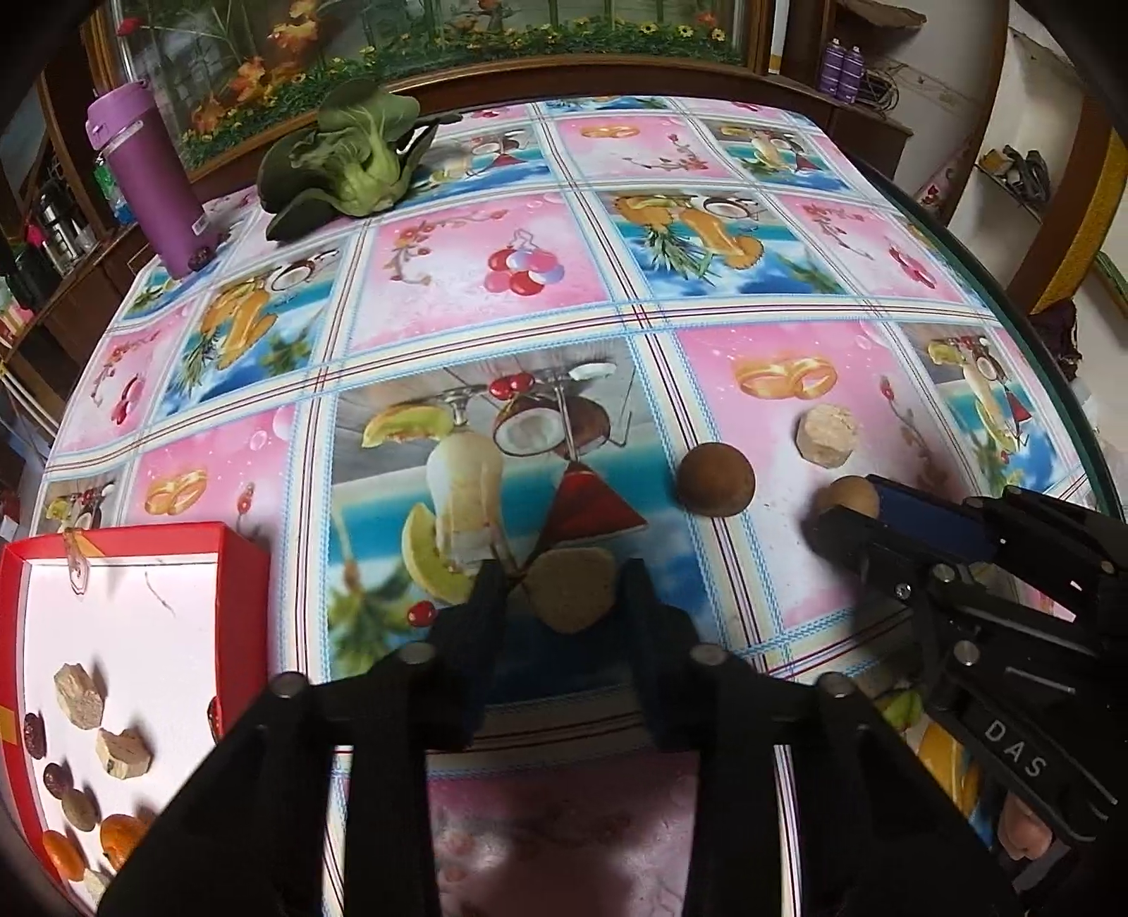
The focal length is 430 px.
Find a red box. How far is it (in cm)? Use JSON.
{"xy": [247, 558], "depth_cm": 11.4}
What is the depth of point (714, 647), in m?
0.08
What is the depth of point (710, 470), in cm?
11.7
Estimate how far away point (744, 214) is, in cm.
22.7
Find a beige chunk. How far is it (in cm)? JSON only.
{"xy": [827, 434], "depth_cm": 13.0}
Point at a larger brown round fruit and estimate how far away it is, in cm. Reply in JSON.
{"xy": [716, 480], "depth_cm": 11.6}
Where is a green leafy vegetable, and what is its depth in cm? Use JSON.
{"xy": [353, 166], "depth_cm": 20.2}
